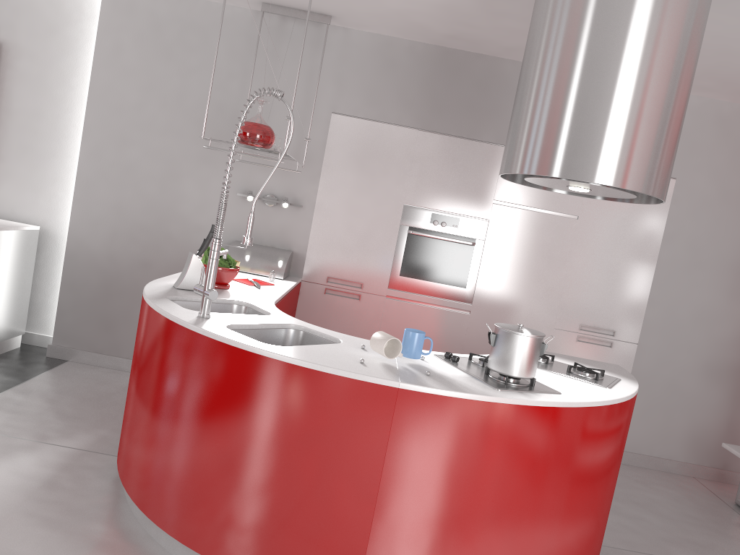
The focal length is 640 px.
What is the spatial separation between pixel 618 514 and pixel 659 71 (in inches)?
99.2

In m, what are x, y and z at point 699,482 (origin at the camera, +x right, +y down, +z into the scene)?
(2.30, 1.43, 4.48)

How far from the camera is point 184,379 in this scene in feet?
7.73

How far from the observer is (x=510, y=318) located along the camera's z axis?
448 centimetres

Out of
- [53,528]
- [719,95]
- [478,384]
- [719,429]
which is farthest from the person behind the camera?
[719,429]

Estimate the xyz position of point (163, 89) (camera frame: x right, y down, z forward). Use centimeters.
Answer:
(-140, -127, 434)

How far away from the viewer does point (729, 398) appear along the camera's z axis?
4532mm

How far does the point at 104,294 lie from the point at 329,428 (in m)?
2.95

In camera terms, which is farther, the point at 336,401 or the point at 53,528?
the point at 53,528

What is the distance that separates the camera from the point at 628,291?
4.46 m

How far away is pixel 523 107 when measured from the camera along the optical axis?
245cm

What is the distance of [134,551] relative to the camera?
7.87 feet

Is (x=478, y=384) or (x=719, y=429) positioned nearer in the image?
(x=478, y=384)

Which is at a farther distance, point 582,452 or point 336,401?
point 582,452

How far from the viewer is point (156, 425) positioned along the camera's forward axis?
97.1 inches

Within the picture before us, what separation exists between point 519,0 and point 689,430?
319 centimetres

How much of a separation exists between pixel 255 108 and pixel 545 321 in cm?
249

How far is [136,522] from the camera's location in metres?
2.59

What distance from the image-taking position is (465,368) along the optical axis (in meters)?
2.47

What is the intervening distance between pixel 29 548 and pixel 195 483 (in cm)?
63

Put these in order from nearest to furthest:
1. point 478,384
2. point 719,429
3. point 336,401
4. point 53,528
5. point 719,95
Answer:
point 336,401, point 478,384, point 53,528, point 719,95, point 719,429

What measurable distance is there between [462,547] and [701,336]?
310cm

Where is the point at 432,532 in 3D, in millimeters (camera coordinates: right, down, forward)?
(210, 856, 2148)
